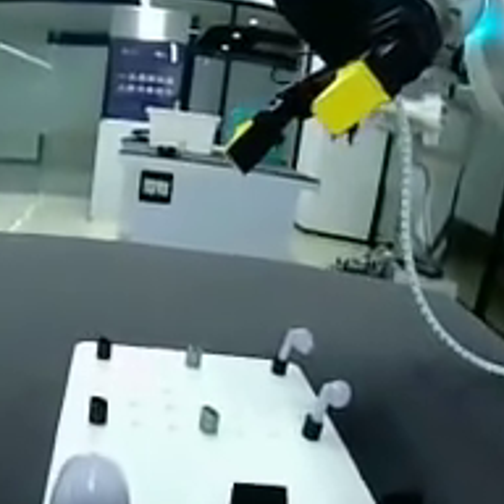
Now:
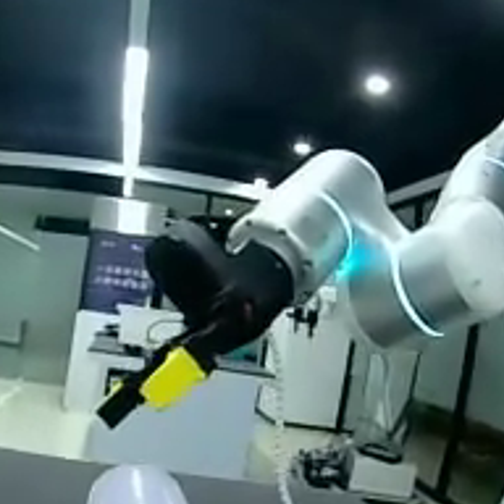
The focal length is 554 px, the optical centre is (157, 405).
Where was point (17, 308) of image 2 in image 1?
[33, 123]
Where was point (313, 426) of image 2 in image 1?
[345, 237]
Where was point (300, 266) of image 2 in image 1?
[446, 14]
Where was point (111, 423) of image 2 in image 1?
[245, 168]
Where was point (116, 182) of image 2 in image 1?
out of view
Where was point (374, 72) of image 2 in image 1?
out of view
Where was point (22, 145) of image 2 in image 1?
out of view
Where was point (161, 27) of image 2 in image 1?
out of view
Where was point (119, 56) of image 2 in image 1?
out of view
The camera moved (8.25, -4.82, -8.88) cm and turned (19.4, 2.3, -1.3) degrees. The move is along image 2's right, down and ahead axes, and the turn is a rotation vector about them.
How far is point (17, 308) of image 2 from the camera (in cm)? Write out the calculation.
Same point in image 1: (33, 123)
Lens distortion: too large to triangulate
Estimated depth ≈ 495.0 cm
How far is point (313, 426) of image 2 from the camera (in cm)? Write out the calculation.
Same point in image 1: (345, 237)
Lens distortion: too large to triangulate
Estimated depth ≈ 484.6 cm
